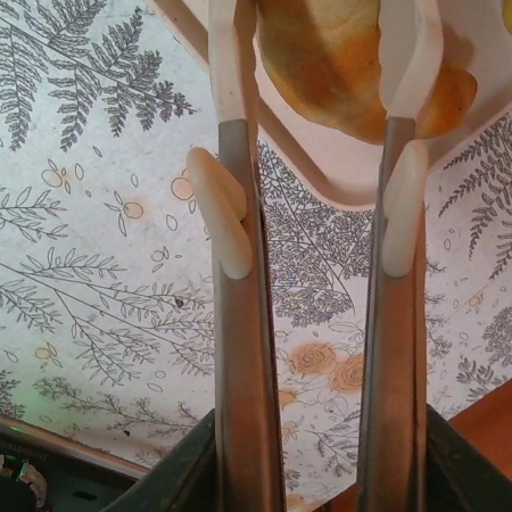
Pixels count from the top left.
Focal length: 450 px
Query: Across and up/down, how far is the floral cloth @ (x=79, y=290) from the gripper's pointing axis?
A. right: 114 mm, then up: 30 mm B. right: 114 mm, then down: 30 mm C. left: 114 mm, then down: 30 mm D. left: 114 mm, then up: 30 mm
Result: C. left: 114 mm, then down: 30 mm
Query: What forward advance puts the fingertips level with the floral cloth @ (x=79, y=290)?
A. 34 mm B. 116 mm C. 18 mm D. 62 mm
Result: B. 116 mm
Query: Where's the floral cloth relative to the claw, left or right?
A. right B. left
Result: B. left
